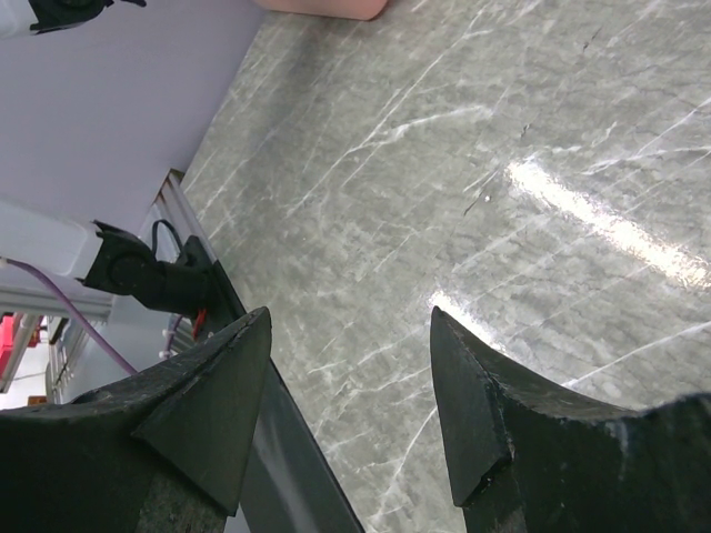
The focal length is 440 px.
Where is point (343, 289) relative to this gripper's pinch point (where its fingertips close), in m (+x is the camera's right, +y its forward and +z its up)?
(-0.013, 0.257, -0.005)

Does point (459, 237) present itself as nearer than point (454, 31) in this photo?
Yes

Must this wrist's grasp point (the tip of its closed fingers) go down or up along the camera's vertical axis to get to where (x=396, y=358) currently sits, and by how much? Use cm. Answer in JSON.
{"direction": "down", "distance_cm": 5.6}

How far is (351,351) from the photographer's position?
38.2cm

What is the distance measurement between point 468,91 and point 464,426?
0.325 meters

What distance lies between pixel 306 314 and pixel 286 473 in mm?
147

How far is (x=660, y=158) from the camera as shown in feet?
0.827

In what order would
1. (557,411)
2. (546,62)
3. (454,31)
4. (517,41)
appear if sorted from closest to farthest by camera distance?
(557,411) < (546,62) < (517,41) < (454,31)

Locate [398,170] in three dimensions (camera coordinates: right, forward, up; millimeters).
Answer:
(31, 392, 84)

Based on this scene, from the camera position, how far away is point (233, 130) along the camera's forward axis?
63.4cm

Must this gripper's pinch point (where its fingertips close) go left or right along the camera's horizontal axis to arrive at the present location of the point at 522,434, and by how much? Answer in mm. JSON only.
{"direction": "right", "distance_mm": 27}

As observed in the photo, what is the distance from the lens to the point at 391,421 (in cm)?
33.8

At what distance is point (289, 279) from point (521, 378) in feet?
1.293

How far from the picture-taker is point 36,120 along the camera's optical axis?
2.040 feet

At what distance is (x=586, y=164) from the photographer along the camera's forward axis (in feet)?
0.919

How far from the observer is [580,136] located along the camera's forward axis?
0.287 meters

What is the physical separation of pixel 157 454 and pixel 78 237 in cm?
45.9

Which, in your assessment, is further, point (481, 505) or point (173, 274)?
point (173, 274)

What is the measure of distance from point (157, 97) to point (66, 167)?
0.179 metres

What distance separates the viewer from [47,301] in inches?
29.94

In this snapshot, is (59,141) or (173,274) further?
(59,141)

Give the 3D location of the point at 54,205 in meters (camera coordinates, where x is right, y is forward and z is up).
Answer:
(-0.500, 0.699, 0.095)

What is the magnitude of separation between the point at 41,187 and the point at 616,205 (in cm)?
77.9

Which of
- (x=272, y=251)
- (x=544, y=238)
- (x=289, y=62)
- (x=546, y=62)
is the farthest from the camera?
(x=289, y=62)

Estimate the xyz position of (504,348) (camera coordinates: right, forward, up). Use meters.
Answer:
(0.094, 0.290, -0.056)

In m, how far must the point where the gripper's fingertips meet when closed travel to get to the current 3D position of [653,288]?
0.190

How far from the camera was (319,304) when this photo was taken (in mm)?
424
